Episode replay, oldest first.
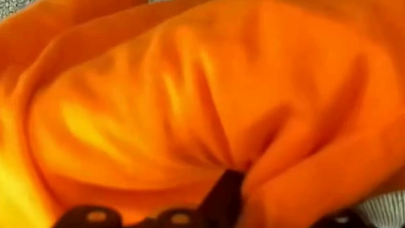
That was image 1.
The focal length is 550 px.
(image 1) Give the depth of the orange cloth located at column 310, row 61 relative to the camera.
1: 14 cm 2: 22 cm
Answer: 1: 14 cm
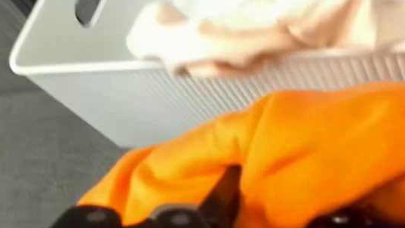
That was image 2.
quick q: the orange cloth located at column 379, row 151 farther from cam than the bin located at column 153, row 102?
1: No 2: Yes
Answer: 1: No
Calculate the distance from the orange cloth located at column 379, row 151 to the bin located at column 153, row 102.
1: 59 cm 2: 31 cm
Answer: 2: 31 cm
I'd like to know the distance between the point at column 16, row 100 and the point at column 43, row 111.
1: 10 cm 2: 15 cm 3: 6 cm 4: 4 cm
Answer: 2: 15 cm
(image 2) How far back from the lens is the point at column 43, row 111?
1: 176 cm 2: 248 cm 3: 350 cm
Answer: 1: 176 cm
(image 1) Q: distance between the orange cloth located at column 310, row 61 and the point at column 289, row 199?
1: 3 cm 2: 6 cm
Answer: 1: 3 cm
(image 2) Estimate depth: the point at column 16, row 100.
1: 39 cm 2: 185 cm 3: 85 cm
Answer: 2: 185 cm
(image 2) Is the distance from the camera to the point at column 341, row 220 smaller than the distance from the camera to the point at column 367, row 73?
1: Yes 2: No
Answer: 1: Yes
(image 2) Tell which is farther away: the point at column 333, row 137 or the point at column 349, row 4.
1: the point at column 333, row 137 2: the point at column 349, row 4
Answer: 2: the point at column 349, row 4
